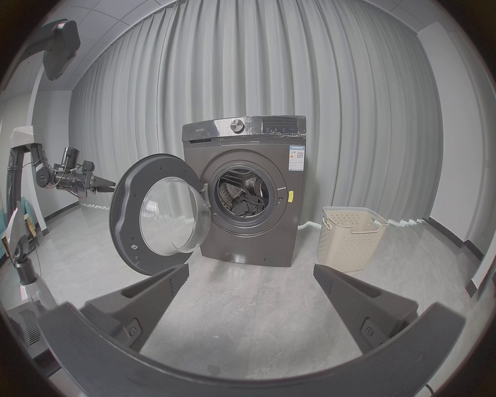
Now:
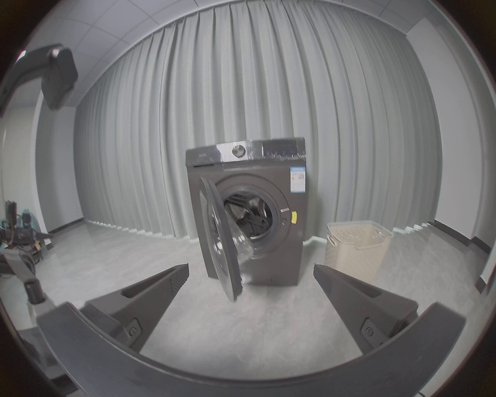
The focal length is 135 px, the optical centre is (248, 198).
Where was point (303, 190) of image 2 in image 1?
[301, 169]
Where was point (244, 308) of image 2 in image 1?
[236, 287]
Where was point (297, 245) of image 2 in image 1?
[292, 228]
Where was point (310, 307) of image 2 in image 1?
[302, 289]
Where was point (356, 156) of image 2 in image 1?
[356, 144]
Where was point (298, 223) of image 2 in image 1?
[294, 203]
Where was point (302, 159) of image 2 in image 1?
[302, 137]
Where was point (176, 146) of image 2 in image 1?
[173, 125]
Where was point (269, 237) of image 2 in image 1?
[264, 216]
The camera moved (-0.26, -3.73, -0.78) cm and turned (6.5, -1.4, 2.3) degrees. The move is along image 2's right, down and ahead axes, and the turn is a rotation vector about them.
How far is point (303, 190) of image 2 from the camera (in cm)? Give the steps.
In image 1: (301, 169)
Lens distortion: small
Without the rotation = (301, 169) rotated by (-6.5, 1.4, -2.3) degrees = (303, 182)
Disparity in y = 182 - 190 = -8 px, too small to triangulate
Depth: about 58.0 cm
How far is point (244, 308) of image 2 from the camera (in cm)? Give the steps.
In image 1: (236, 287)
Lens distortion: too large to triangulate
Depth: about 61.3 cm
